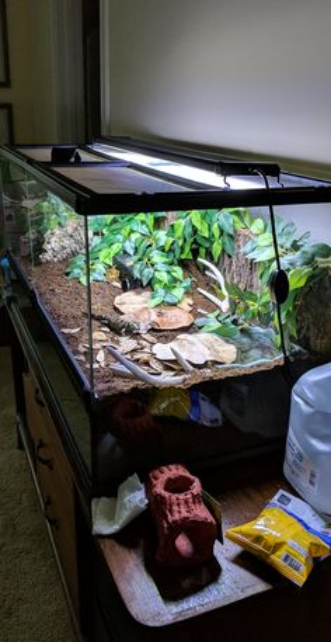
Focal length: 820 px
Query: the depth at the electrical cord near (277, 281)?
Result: 1.190 meters.
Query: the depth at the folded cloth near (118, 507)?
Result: 1.122 meters.
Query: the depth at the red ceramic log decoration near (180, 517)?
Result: 1.053 meters.
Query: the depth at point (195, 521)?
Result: 1.050 meters.
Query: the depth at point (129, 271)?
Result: 1.425 meters.
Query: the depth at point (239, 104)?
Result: 1.536 meters.
